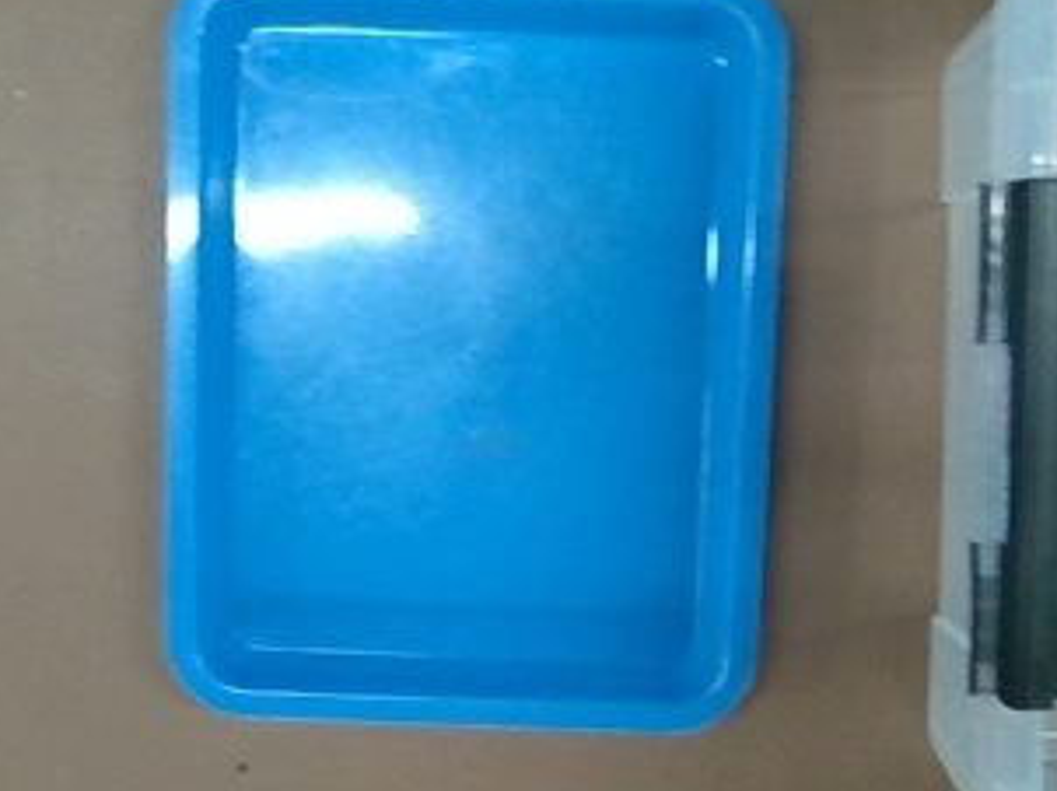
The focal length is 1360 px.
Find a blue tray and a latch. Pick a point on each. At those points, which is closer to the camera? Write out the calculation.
Blue tray: pixel (474, 341), depth ≈ 61.8 cm
Latch: pixel (1034, 446), depth ≈ 45.0 cm
Depths: 45.0 < 61.8
Closer to the camera: latch
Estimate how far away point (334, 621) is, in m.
0.632
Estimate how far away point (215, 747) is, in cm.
64.0
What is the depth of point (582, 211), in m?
0.611
